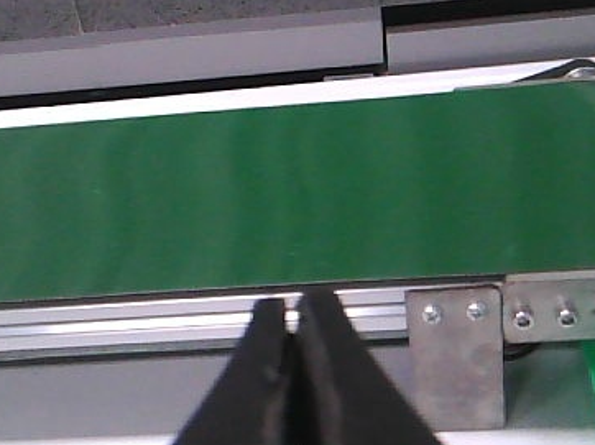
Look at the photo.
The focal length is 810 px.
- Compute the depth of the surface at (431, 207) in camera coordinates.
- I'd estimate 13.0 in.
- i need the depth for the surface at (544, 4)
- It's 22.7 in away.
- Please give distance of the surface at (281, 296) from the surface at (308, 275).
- Close to 0.5 in.
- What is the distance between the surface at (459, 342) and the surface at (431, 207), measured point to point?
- Estimated: 2.2 in.
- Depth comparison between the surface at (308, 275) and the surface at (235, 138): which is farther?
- The surface at (235, 138) sits farther back.
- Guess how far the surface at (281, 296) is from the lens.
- That's 11.8 in.
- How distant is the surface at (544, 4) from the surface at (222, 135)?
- The distance is about 11.9 in.
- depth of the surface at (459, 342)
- 11.9 in, roughly.
